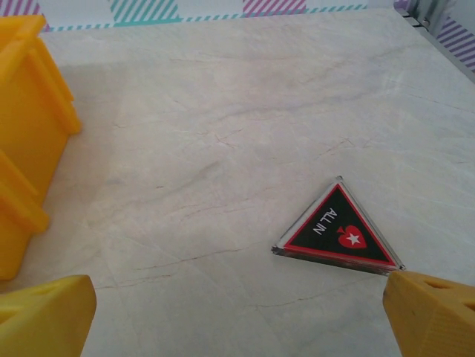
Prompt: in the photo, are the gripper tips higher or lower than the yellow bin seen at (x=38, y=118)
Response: Lower

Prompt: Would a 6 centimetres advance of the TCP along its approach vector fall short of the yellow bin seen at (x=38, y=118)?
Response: Yes

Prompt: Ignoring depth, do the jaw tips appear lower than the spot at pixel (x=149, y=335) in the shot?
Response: No

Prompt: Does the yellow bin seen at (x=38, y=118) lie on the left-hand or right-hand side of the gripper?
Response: Left

